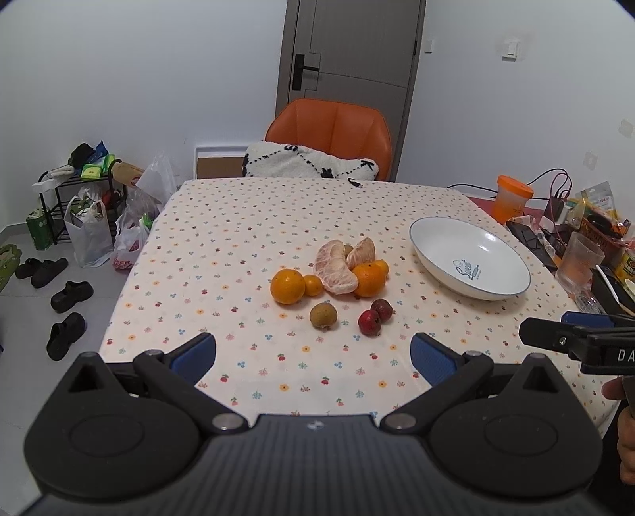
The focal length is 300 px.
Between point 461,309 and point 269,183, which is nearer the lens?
For point 269,183 versus point 461,309, closer to the camera is point 461,309.
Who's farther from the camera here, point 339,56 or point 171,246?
Between point 171,246 and point 339,56, the one that lies farther from the camera is point 339,56.
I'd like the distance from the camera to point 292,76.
The scene depth at point 292,76 is 1.47 metres.
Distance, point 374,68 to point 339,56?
The direct distance between point 374,68 and point 339,56 works out to 0.24 metres.
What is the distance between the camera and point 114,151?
Looking through the camera, point 114,151 is about 1.45 metres away.
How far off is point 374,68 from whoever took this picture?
Seen from the camera, point 374,68 lies at a depth of 1.51 metres.
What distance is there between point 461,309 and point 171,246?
The direct distance between point 461,309 and point 171,246 works out to 0.40 metres.
